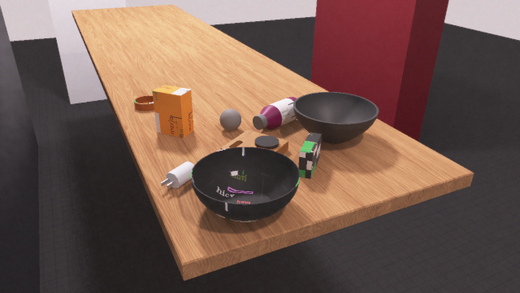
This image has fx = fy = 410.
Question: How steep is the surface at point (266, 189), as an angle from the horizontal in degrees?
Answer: 37°

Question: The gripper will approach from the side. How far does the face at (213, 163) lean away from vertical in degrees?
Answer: 19°

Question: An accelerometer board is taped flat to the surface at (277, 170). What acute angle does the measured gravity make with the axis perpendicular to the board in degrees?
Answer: 60°

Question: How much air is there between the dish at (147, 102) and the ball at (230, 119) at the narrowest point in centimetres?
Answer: 18.6cm

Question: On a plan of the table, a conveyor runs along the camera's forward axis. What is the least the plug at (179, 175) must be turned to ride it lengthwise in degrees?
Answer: 32°

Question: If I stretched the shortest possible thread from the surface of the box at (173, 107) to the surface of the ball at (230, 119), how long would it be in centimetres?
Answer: 5.4cm

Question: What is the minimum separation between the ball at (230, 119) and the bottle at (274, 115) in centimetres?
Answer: 2.4cm

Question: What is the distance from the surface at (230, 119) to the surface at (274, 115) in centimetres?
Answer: 8.9cm

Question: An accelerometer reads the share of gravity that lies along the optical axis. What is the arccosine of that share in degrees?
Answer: 62°

